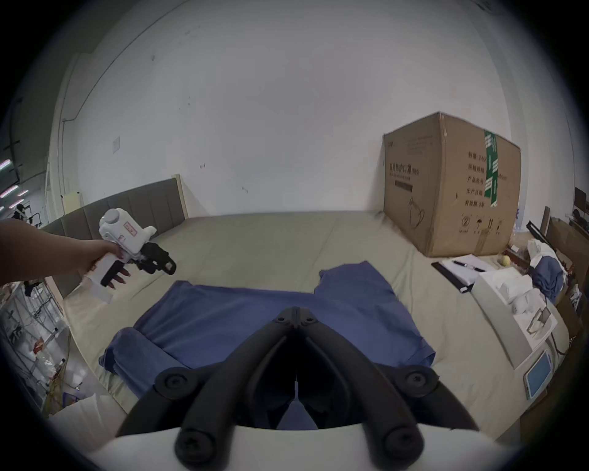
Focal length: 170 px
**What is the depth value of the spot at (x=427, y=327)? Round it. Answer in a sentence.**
The spot at (x=427, y=327) has a depth from the camera of 0.26 metres.

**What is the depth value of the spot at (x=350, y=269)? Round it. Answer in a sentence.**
The spot at (x=350, y=269) has a depth from the camera of 0.47 metres.

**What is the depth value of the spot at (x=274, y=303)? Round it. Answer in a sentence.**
The spot at (x=274, y=303) has a depth from the camera of 0.38 metres.

